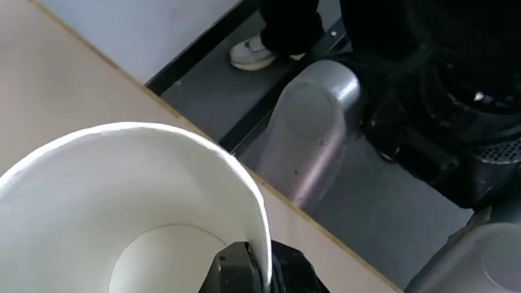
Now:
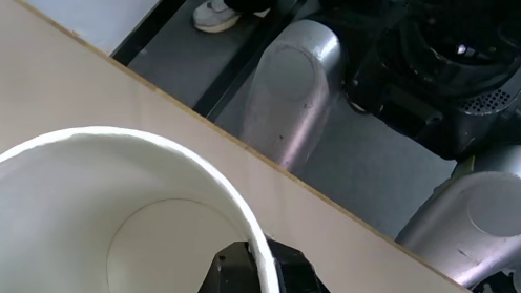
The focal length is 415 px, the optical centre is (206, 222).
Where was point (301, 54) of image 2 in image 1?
[321, 92]
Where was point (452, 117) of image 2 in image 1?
[468, 163]
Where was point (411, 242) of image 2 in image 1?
[420, 292]
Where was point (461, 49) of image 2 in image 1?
[479, 96]
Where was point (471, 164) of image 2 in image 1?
[487, 214]
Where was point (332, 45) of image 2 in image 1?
[352, 86]
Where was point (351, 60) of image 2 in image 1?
[370, 101]
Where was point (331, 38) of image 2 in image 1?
[351, 78]
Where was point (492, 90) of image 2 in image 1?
[511, 141]
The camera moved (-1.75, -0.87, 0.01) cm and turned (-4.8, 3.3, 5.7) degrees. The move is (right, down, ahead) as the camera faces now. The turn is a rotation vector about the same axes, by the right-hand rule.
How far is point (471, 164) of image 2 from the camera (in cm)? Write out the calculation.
Match in image 1: (487, 214)
Lens distortion: small
Without the rotation = (487, 214) rotated by (4.8, -3.3, -5.7) degrees = (452, 154)
Disparity in x = 452 - 471 = -19 px
Pixels from centre = 452 - 206 = 246 px
Depth = (focal length * move right - pixels from centre * move ahead) / disparity = (415 * (-1.75) - 246 * 0.01) / (-19) = (-726.25 - 2.46) / (-19) = -728.71 / (-19) = 38.4 cm
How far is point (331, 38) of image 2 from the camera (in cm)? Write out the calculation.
Match in image 1: (351, 78)
Lens distortion: small
Without the rotation = (351, 78) rotated by (4.8, -3.3, -5.7) degrees = (312, 28)
Disparity in x = 312 - 331 = -19 px
Pixels from centre = 312 - 206 = 106 px
Depth = (focal length * move right - pixels from centre * move ahead) / disparity = (415 * (-1.75) - 106 * 0.01) / (-19) = (-726.25 - 1.06) / (-19) = -727.31 / (-19) = 38.3 cm
